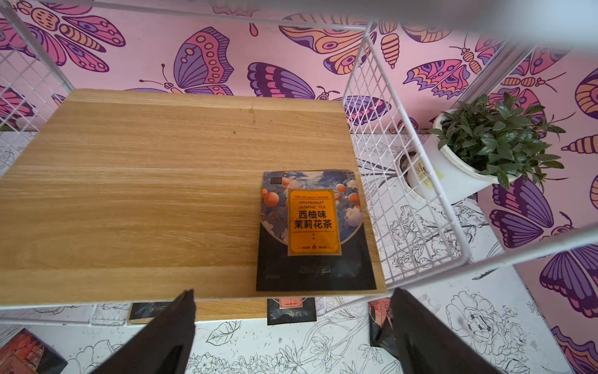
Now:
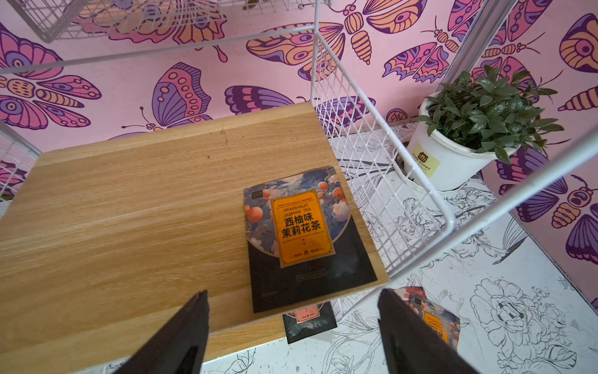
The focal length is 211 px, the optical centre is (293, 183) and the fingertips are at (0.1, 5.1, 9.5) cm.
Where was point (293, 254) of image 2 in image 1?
[301, 245]
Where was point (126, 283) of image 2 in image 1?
[140, 233]
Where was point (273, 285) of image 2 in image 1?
[278, 269]
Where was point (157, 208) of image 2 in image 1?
[178, 170]
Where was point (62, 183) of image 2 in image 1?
[90, 123]
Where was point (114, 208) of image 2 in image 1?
[137, 160]
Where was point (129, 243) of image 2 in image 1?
[147, 197]
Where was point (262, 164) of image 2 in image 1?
[285, 152]
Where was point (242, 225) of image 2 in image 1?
[257, 206]
